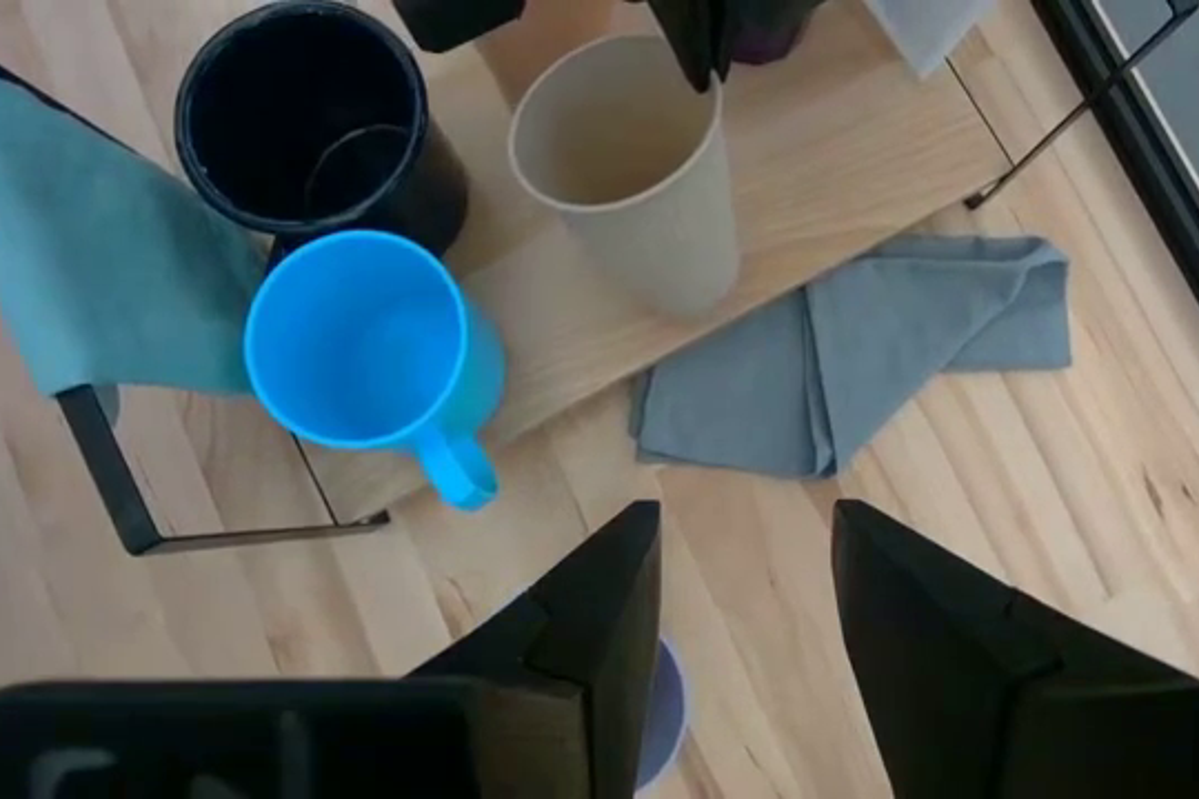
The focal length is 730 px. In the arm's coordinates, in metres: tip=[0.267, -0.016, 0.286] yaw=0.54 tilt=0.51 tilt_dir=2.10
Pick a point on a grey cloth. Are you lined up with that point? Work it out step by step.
Grey cloth: at (776, 396)
Spot straight below the gripper: (704, 518)
Offset right in the image ≈ 0.041 m
Offset up in the image ≈ 0.068 m
Image right, in the arm's axes = (cos(yaw), sin(yaw)) = (cos(0.54), sin(0.54)) = (0.858, 0.514)
Image up, in the arm's axes = (-sin(yaw), cos(yaw)) = (-0.514, 0.858)
Move = offset right × image right + offset up × image up = 0.041 × (0.858, 0.514) + 0.068 × (-0.514, 0.858) = (0.000, 0.079) m
Goal = tip + move = (0.267, -0.016) + (0.000, 0.079) = (0.267, 0.063) m
Distance to move = √(0.000² + 0.079²) = 0.079 m
Lined up (within 0.02 m)? 0.079 ≥ 0.02, so no
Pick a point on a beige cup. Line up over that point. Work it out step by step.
Beige cup: at (618, 136)
Spot straight below the gripper: (704, 518)
Offset right in the image ≈ -0.040 m
Offset up in the image ≈ 0.164 m
Image right, in the arm's axes = (cos(yaw), sin(yaw)) = (cos(0.54), sin(0.54)) = (0.858, 0.514)
Image up, in the arm's axes = (-sin(yaw), cos(yaw)) = (-0.514, 0.858)
Move = offset right × image right + offset up × image up = -0.040 × (0.858, 0.514) + 0.164 × (-0.514, 0.858) = (-0.119, 0.120) m
Goal = tip + move = (0.267, -0.016) + (-0.119, 0.120) = (0.148, 0.104) m
Distance to move = √((-0.119)² + 0.120²) = 0.169 m
Lined up already (within 0.02 m)? 0.169 ≥ 0.02, so no
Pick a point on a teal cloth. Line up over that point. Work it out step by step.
Teal cloth: at (125, 274)
Spot straight below the gripper: (704, 518)
Offset right in the image ≈ -0.216 m
Offset up in the image ≈ 0.087 m
Image right, in the arm's axes = (cos(yaw), sin(yaw)) = (cos(0.54), sin(0.54)) = (0.858, 0.514)
Image up, in the arm's axes = (-sin(yaw), cos(yaw)) = (-0.514, 0.858)
Move = offset right × image right + offset up × image up = -0.216 × (0.858, 0.514) + 0.087 × (-0.514, 0.858) = (-0.230, -0.036) m
Goal = tip + move = (0.267, -0.016) + (-0.230, -0.036) = (0.037, -0.052) m
Distance to move = √((-0.230)² + (-0.036)²) = 0.233 m
Lined up already (within 0.02 m)? 0.233 ≥ 0.02, so no
